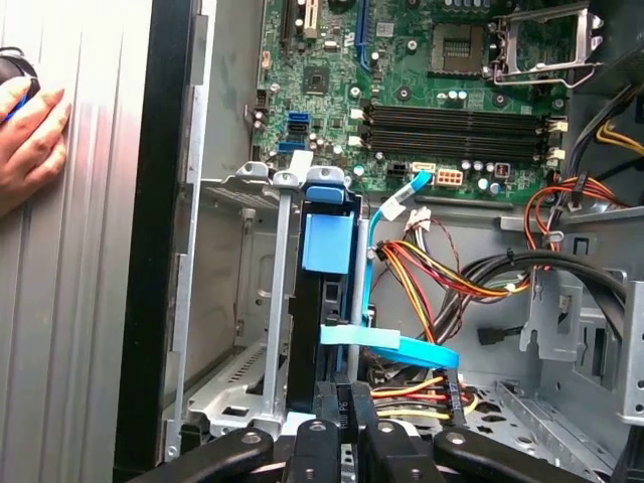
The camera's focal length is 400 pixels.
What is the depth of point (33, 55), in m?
0.36
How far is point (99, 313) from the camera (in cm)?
36.3
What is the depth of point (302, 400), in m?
0.19
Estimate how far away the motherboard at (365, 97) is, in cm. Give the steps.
Real span ≈ 24.1 cm
Edge pixels: (257, 95), (566, 103)
Span in the image = √((566 - 257)² + (103 - 95)²) = 309 px
Distance from the camera = focal length × real span / span in the image = 400 × 24.1 / 309 = 31.2 cm
